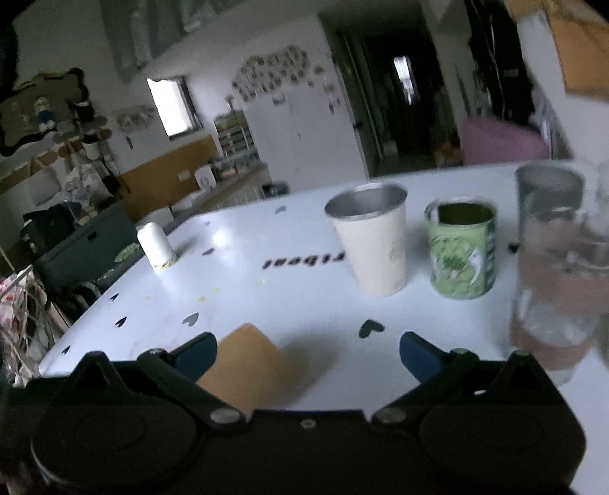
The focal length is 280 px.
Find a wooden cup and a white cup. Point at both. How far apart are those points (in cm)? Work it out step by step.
Wooden cup: pixel (247, 361), depth ≈ 18.9 cm
White cup: pixel (371, 243), depth ≈ 25.0 cm
Difference in the image plane ≈ 13.1 cm
Depth difference = 25.0 − 18.9 = 6.1 cm
Total distance = √(difference in the image plane² + depth difference²) = √(13.1² + 6.1²) = 14.5 cm
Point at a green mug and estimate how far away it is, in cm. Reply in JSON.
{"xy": [462, 249], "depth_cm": 22.1}
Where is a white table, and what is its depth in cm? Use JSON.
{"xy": [266, 304], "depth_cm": 34.5}
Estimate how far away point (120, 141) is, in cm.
187.3
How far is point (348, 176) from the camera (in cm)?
282.1
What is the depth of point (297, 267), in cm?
40.1
